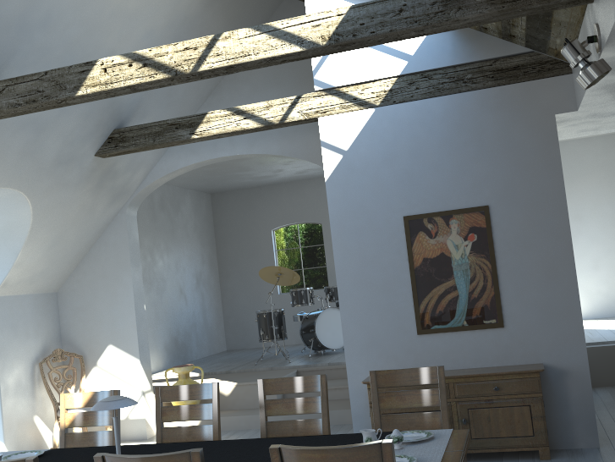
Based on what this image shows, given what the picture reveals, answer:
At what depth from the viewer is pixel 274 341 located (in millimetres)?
11220

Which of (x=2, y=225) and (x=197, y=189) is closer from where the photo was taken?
(x=2, y=225)

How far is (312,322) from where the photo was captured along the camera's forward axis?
11026mm

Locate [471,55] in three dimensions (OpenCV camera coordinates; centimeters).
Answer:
(142, -152, 655)

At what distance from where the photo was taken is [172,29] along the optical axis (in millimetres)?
7065

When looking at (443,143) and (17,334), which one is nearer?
(443,143)

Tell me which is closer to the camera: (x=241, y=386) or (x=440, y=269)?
(x=440, y=269)

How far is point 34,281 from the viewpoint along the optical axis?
8.37 m

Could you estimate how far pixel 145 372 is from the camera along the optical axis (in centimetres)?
879

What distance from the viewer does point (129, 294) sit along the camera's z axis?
8754 millimetres

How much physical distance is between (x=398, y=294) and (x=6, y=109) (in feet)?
11.6

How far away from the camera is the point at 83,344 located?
8891 mm

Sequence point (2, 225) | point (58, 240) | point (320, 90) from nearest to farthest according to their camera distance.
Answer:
point (320, 90)
point (2, 225)
point (58, 240)

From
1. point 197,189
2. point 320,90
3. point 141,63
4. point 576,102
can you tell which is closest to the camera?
point 141,63

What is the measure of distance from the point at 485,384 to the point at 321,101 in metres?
2.88

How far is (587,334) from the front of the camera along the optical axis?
9968 mm

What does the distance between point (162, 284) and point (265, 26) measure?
738 centimetres

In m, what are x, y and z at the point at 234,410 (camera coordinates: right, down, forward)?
(-0.88, 2.17, 9.02)

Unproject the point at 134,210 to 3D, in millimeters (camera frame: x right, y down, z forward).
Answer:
(-2084, -249, 8977)

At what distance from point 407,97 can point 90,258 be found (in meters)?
4.39

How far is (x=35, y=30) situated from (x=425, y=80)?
3.28m

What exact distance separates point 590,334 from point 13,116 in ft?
25.1

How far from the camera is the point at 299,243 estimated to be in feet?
44.9
